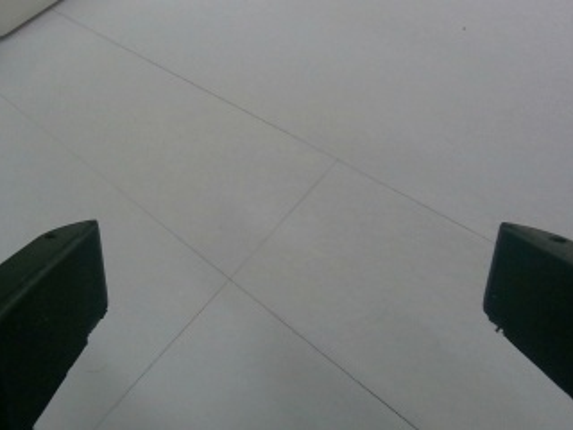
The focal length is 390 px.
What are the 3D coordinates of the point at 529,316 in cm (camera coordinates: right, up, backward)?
(5.0, -2.1, -8.4)

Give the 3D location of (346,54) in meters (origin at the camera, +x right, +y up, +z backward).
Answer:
(0.041, 0.112, -0.275)

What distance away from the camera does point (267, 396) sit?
16.7 cm

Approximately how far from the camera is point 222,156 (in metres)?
0.238

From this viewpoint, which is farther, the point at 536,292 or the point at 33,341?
the point at 536,292

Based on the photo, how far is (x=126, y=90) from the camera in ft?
0.910

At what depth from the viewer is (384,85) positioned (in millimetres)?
257

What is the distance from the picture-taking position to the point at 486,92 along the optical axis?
246 millimetres

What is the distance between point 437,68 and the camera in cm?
26.0

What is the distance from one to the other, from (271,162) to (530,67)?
6.85 inches

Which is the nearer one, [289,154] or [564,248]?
[564,248]

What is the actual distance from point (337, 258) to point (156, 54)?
21.7 cm

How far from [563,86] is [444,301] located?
6.28 inches

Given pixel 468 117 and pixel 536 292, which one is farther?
pixel 468 117

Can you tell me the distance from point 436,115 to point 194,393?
0.203m

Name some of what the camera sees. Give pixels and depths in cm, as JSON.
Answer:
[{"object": "bare table", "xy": [308, 180], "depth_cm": 22.4}]

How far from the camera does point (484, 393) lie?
0.163 meters

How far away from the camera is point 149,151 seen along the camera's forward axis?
0.245 meters
